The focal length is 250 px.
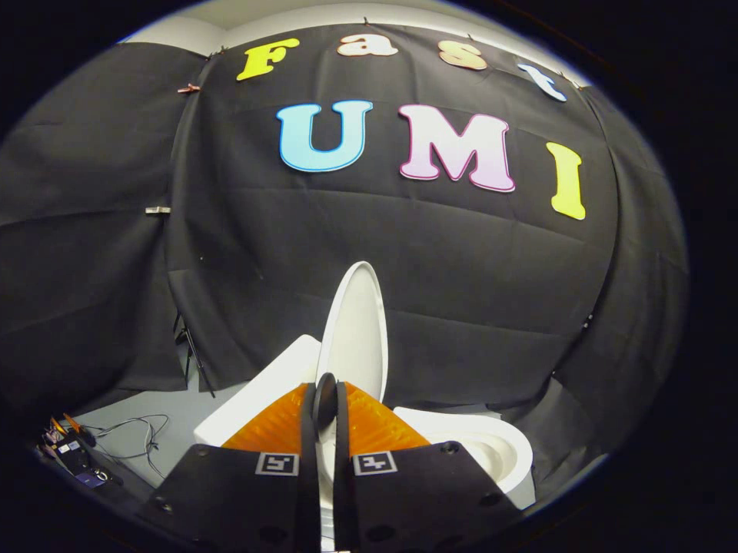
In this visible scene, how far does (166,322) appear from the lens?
86.2 centimetres

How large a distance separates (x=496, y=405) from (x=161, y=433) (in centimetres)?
185.1

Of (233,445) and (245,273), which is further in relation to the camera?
(245,273)

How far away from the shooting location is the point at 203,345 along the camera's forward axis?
1.022 meters

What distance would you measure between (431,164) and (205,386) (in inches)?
67.93

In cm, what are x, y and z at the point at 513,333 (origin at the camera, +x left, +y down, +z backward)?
(-60.2, 25.8, -86.1)

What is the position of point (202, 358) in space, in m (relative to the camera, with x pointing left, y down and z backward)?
(0.897, 0.526, -1.065)

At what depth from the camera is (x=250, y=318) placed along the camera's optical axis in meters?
1.067

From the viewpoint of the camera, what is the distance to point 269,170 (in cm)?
78.1

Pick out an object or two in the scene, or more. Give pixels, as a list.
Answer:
- raised lid (358, 326)

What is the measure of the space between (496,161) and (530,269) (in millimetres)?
443

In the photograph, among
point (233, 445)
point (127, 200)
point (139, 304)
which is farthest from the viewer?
point (139, 304)

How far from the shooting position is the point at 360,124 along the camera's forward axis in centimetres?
68.6

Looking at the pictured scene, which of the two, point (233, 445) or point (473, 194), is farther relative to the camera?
point (473, 194)

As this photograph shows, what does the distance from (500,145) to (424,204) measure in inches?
15.45

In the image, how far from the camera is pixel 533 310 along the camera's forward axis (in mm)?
810

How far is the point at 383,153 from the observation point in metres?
0.718

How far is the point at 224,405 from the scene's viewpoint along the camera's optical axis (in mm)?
297
